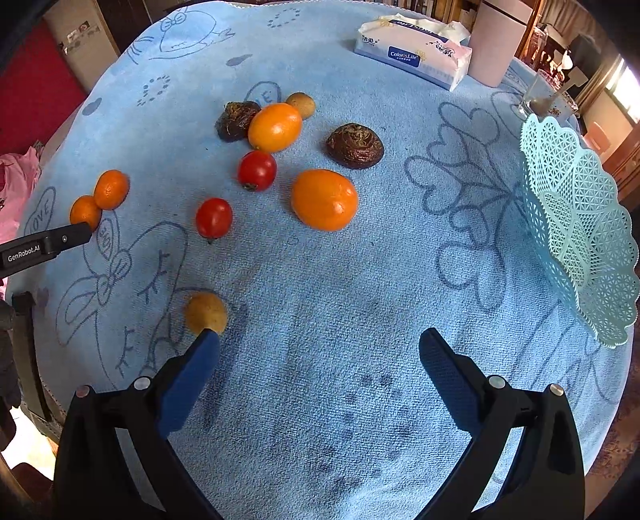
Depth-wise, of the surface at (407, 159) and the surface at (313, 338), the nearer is the surface at (313, 338).
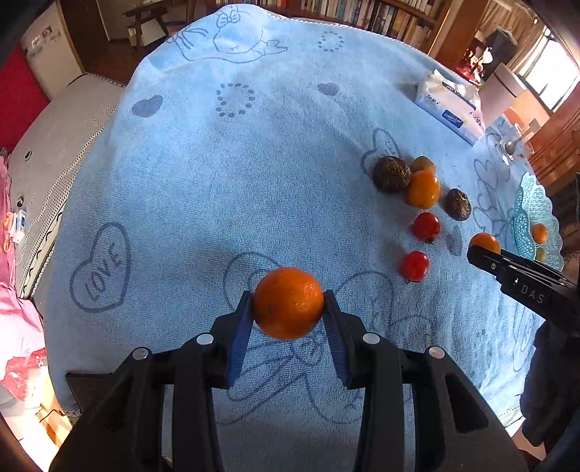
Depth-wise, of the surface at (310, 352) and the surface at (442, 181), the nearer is the surface at (310, 352).
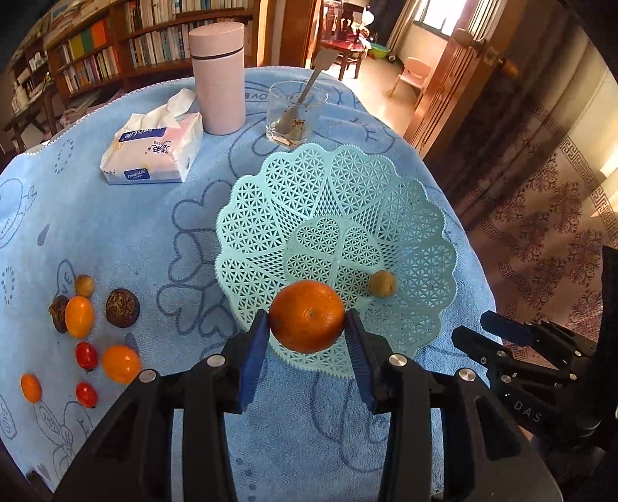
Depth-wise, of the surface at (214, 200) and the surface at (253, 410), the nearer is the surface at (253, 410).
